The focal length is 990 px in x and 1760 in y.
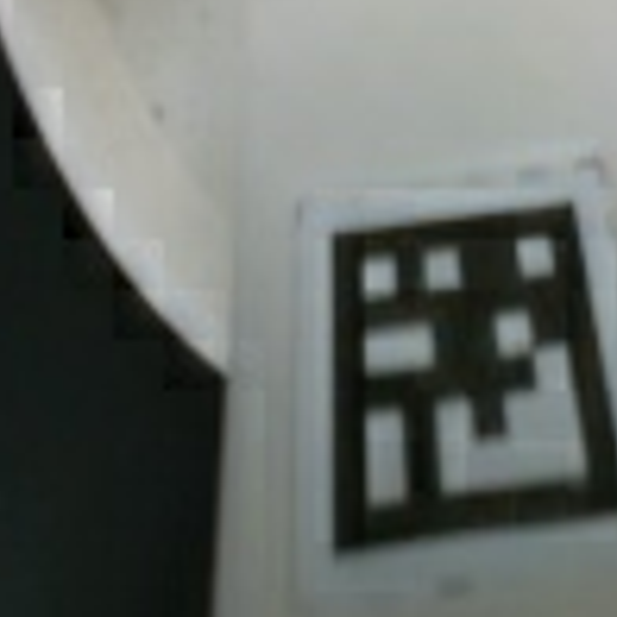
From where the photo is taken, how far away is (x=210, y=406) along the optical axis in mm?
153

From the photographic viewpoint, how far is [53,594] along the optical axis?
6.44 inches

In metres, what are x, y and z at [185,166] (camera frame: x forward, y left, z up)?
(0.134, 0.016, 0.010)

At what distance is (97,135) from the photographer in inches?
4.87

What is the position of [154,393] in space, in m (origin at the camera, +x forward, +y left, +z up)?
(0.155, 0.023, -0.007)

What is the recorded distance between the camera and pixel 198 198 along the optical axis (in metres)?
0.13

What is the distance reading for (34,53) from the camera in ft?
0.39

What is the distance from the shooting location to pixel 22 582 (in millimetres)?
164

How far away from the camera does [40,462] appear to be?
0.16 meters

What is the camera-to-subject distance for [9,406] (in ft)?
0.52

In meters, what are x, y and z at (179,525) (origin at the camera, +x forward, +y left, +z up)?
(0.158, 0.020, -0.019)

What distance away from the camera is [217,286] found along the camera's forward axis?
126 mm

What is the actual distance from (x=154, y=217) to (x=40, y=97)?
0.01 metres
